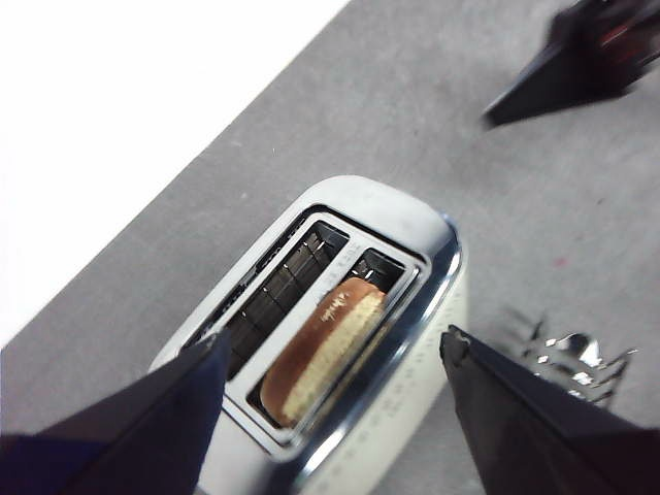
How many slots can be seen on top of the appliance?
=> There are two slots.
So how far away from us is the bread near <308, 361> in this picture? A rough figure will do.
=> 314 millimetres from the camera.
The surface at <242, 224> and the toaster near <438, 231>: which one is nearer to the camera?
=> The toaster near <438, 231>, by the look of it.
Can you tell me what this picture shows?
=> A robot gripper's dark fingers reach toward a white and silver toaster with a piece of bread in one slot, on a grey surface with a shiny metallic object and a blurry dark pointed object nearby.
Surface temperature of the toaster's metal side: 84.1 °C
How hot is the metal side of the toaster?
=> 84.1 °C
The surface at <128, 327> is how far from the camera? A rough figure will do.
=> The camera is 598 millimetres from the surface at <128, 327>.
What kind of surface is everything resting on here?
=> A plain grey surface
